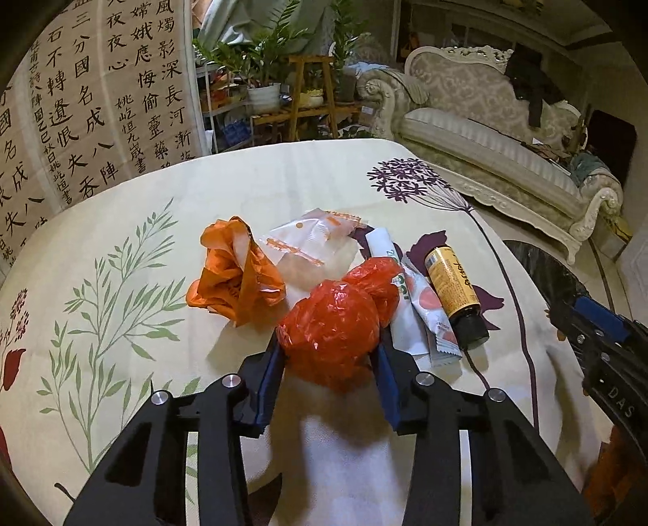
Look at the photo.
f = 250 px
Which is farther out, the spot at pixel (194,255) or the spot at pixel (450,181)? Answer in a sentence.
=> The more distant is the spot at pixel (450,181).
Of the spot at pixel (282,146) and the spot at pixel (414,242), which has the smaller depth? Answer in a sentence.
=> The nearer one is the spot at pixel (414,242).
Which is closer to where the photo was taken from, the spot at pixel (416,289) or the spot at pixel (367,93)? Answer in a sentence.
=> The spot at pixel (416,289) is closer.
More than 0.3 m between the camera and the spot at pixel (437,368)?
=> no
